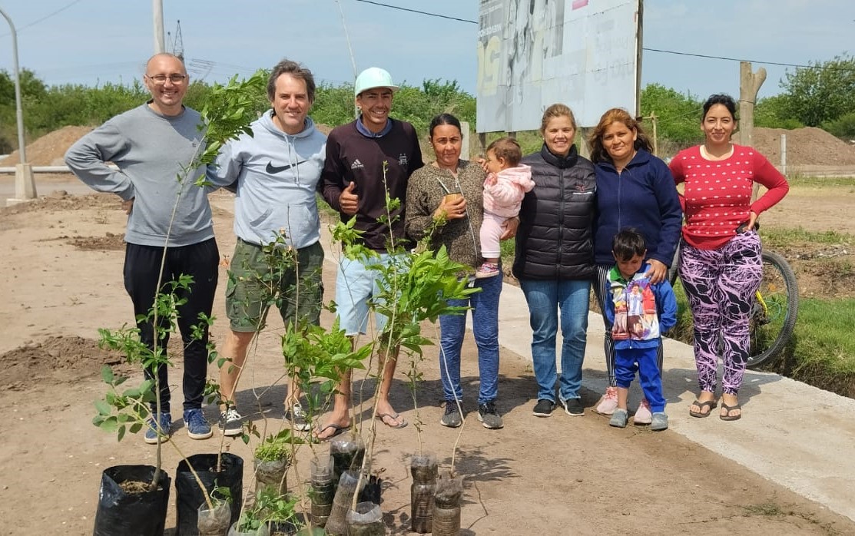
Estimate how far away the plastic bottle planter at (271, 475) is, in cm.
376.6
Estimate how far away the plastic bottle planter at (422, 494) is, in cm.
375.2
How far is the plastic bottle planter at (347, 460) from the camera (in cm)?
395.1
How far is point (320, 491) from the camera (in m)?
3.719
